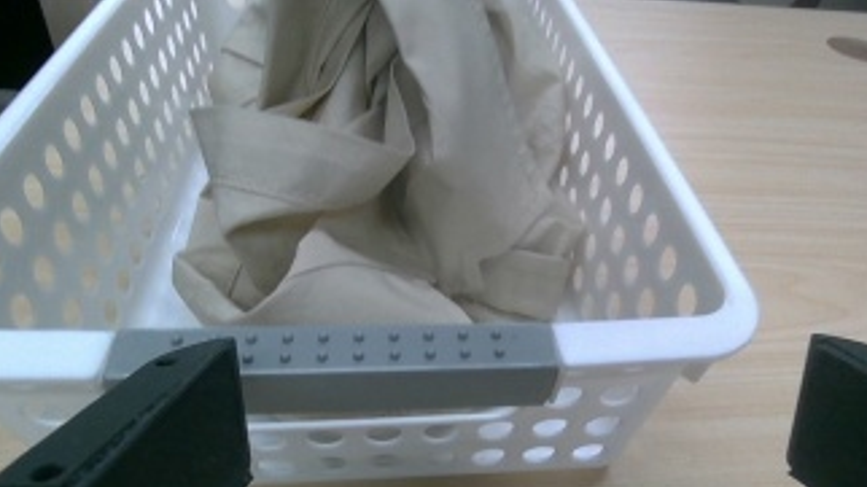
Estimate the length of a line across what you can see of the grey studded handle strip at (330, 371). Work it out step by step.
Actual size ≈ 1.6 cm
Edge pixels: (330, 326), (331, 409)
Size in pixels = √((331 − 330)² + (409 − 326)²) = 83 px
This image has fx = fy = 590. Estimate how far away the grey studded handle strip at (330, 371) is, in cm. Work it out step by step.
Distance from the camera = focal length × actual size ÷ size in pixels = 590 × 1.6 ÷ 83 = 11.4 cm
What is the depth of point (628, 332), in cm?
11.3
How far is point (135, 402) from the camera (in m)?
0.069
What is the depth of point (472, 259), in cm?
16.6
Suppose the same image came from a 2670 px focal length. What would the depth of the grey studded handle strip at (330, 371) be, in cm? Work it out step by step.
Distance from the camera = focal length × actual size ÷ size in pixels = 2670 × 1.6 ÷ 83 = 51.5 cm
